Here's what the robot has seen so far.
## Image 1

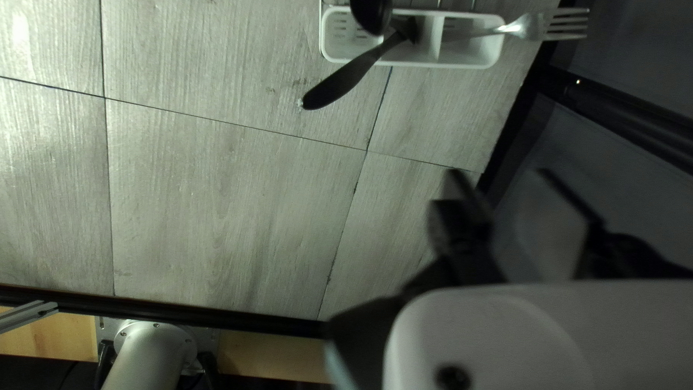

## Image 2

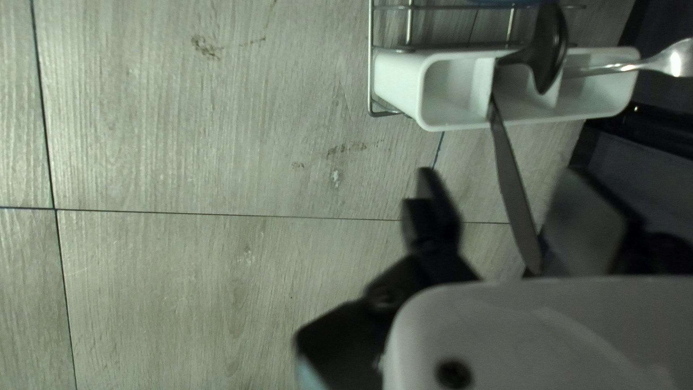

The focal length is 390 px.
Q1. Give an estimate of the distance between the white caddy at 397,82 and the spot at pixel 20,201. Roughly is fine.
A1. 28 cm

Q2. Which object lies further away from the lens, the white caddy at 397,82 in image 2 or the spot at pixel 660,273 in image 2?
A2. the white caddy at 397,82 in image 2

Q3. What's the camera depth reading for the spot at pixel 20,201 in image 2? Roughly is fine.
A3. 28 cm

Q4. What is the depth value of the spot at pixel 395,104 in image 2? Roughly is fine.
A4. 26 cm

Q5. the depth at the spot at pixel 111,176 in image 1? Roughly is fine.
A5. 48 cm

